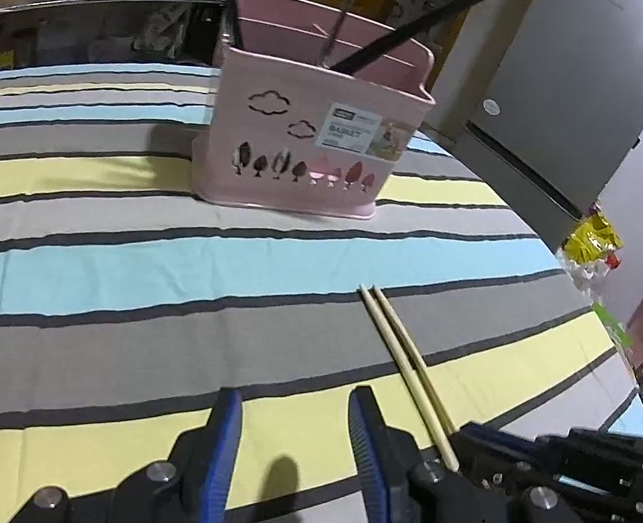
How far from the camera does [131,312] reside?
0.171 meters

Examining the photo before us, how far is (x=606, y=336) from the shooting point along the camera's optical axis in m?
0.320

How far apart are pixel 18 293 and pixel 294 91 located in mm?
192

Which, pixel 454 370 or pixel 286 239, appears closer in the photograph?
pixel 454 370

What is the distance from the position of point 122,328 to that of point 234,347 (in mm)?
55

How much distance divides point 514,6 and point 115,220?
3133 mm

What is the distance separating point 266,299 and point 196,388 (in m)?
0.066

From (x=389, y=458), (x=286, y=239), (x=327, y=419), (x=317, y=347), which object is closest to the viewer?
(x=389, y=458)

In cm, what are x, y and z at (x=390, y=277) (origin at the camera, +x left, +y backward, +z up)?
(-4.6, -25.9, -1.0)

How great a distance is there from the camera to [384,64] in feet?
0.859

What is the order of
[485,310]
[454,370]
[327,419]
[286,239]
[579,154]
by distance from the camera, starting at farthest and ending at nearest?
[579,154], [485,310], [286,239], [454,370], [327,419]

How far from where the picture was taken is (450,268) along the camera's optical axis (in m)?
0.292

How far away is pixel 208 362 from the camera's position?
167 millimetres

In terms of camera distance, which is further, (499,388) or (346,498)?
(499,388)

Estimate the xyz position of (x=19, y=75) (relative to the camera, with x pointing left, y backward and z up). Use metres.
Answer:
(0.386, -0.351, 0.260)

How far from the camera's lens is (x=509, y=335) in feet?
0.857

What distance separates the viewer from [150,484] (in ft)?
0.220

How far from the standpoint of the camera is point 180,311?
7.16 inches

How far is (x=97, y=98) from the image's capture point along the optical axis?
12.71 inches

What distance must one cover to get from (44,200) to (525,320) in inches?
14.30

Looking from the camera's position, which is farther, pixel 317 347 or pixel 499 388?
pixel 499 388

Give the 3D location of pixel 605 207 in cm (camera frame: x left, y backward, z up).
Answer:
(-124.1, -135.0, 26.7)

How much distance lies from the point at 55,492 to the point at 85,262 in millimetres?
149
